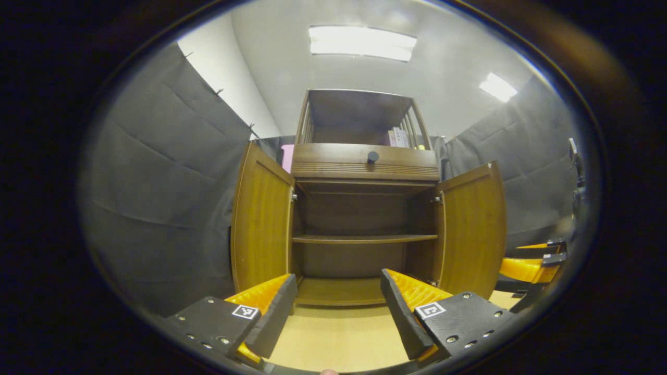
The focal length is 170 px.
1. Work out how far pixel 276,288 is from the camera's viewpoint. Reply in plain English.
3.5 inches, roughly.
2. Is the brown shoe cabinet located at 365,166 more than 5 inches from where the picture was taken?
yes
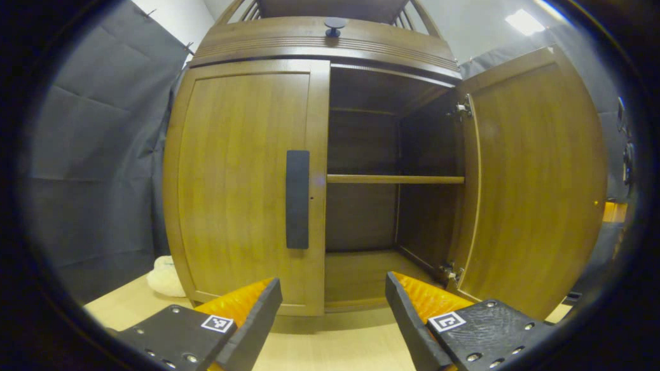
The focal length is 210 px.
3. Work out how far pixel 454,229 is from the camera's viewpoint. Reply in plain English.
12.9 inches, roughly.
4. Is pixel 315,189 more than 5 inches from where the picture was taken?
yes
